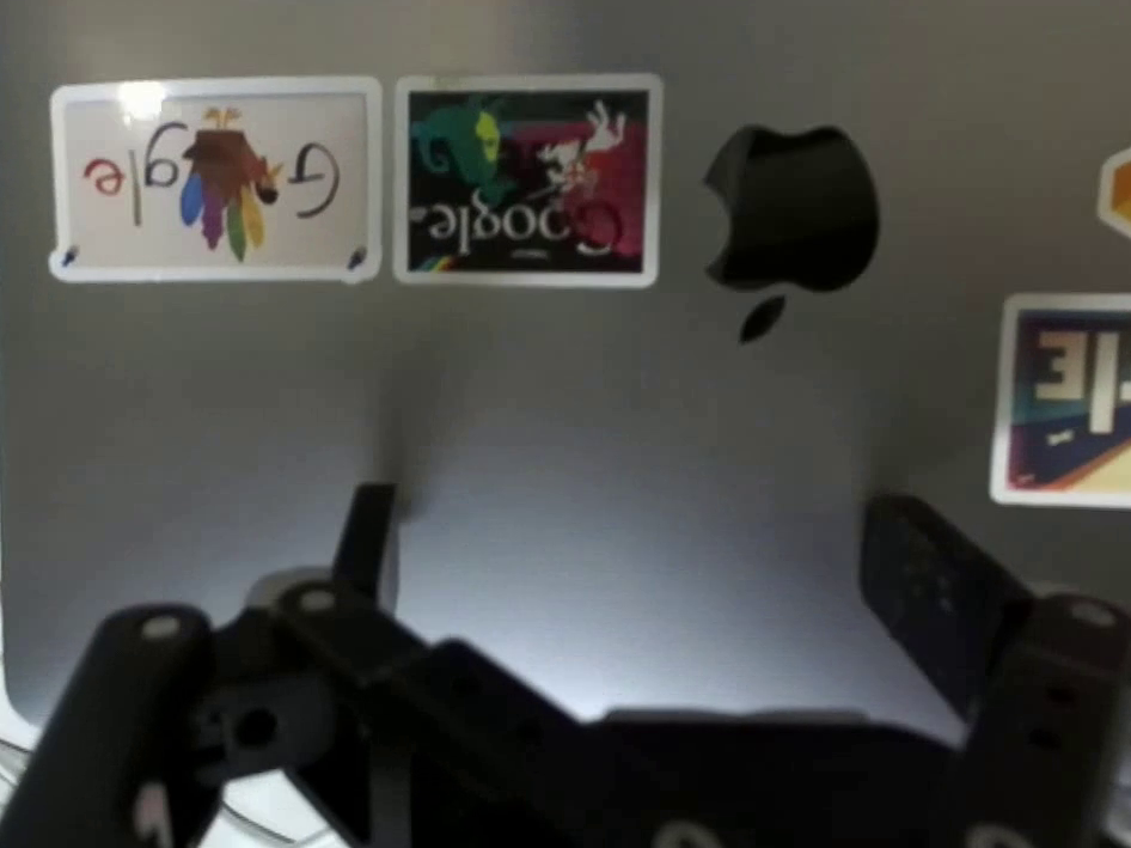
In a mirror-image copy of the picture, is the lid near (588, 395) farther right than the black apple logo near (798, 208)?
yes
Would rotating the camera to the left push the black apple logo near (798, 208) further from the centre of view?
yes
If you scatter-plot the objects' pixel coordinates on matplotlib's default y-up axes without inverting them, which of the lid near (588, 395) or the black apple logo near (798, 208) is plotted lower?
the black apple logo
